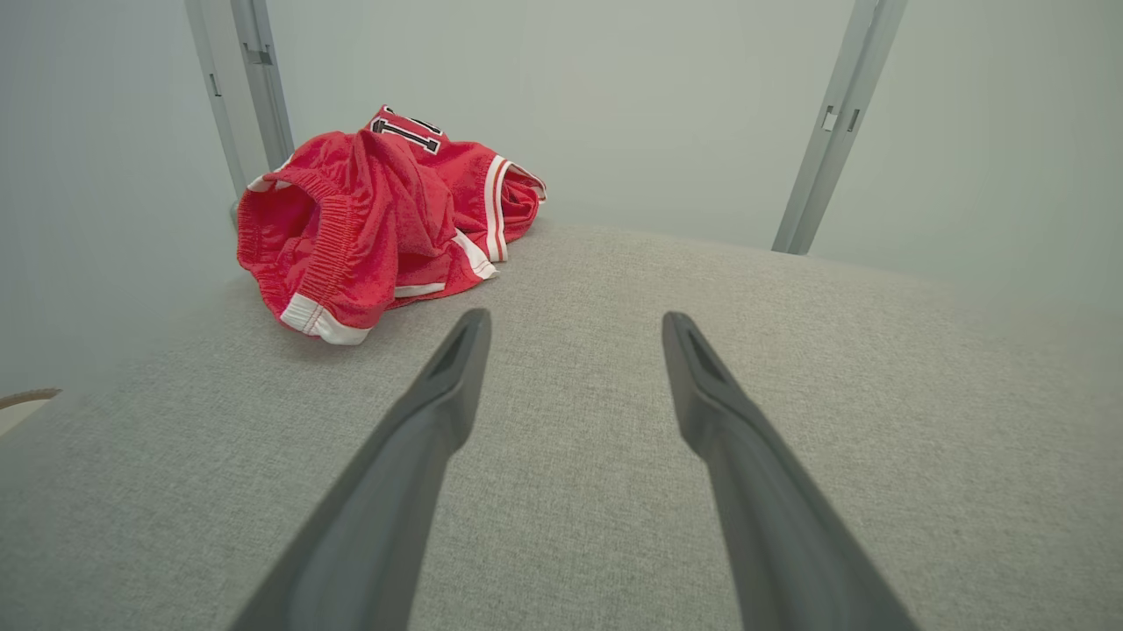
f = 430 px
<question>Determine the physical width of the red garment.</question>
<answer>13.6 cm</answer>
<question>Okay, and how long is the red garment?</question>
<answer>23.3 cm</answer>
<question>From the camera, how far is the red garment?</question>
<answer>26.6 cm</answer>
